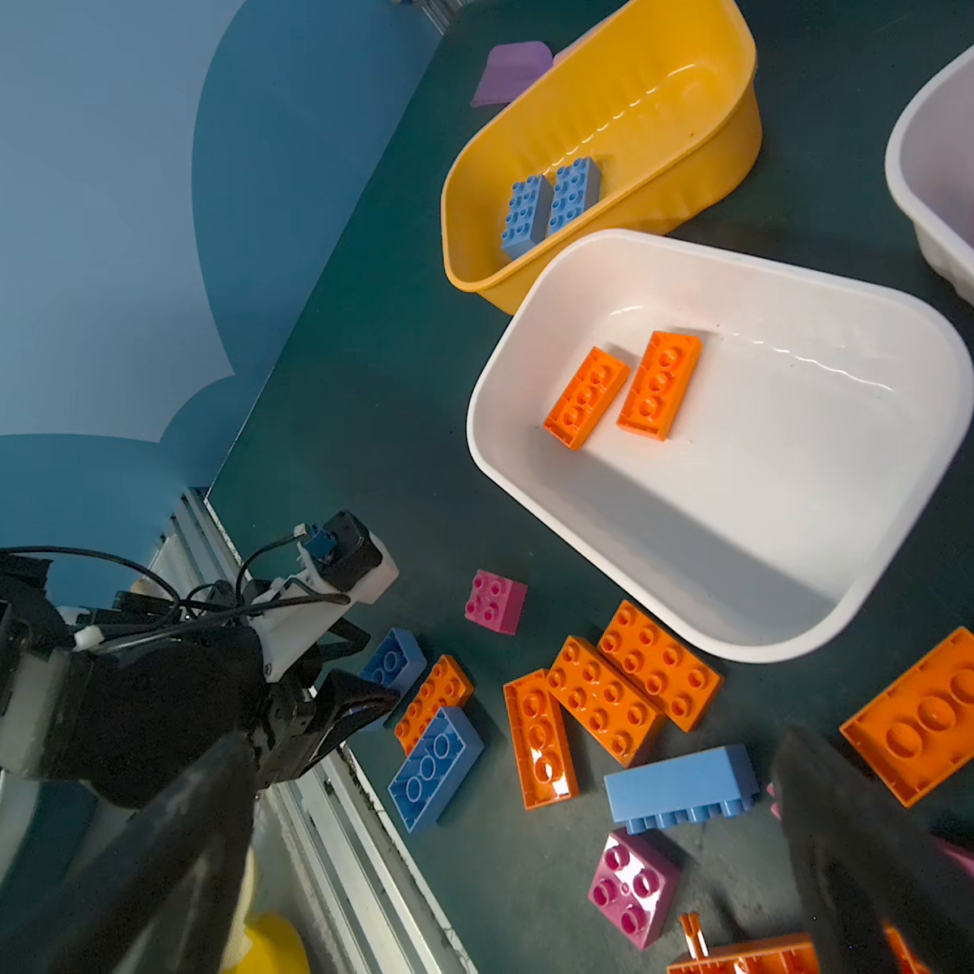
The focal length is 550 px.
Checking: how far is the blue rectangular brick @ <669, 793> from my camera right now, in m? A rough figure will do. About 0.25 m
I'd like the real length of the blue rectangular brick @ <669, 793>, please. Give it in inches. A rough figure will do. About 3 in
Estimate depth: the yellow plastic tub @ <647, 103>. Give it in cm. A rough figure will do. About 45 cm
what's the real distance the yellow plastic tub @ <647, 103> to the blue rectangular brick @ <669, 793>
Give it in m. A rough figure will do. About 0.46 m
